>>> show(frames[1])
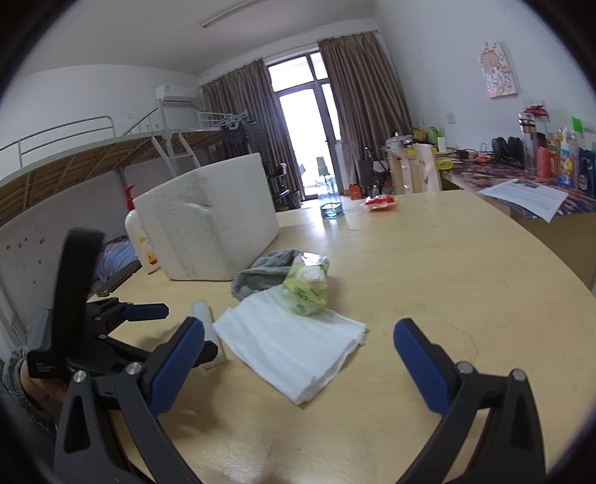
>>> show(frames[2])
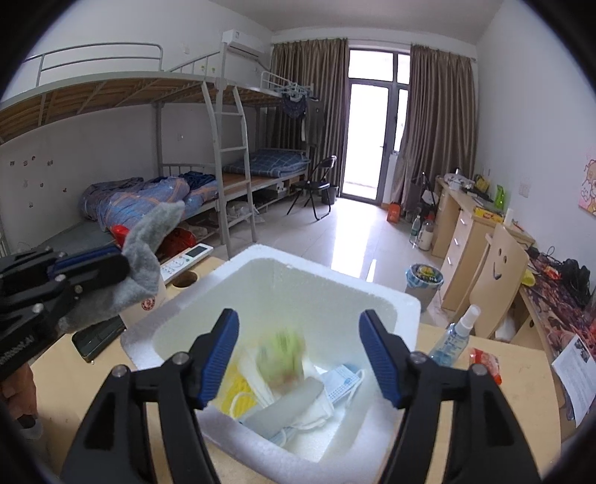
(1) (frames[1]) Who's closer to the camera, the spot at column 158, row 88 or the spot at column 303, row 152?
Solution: the spot at column 158, row 88
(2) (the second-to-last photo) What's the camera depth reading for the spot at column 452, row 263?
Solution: 0.7 ft
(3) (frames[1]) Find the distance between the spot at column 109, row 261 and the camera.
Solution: 3.9 ft
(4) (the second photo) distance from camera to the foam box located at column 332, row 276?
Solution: 0.7 ft
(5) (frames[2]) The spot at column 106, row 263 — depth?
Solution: 0.3 ft
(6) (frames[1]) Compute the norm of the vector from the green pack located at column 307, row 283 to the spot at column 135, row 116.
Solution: 11.6 ft
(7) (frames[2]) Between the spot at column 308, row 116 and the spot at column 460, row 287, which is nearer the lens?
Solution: the spot at column 460, row 287
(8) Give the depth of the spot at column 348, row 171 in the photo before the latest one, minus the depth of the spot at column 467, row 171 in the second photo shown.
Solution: 3.3 ft
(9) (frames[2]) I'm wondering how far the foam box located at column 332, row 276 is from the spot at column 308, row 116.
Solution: 10.7 ft
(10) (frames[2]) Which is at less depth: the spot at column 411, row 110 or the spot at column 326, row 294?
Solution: the spot at column 326, row 294
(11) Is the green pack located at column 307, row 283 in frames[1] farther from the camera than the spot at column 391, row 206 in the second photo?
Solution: no
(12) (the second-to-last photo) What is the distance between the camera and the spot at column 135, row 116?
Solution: 6.9 ft
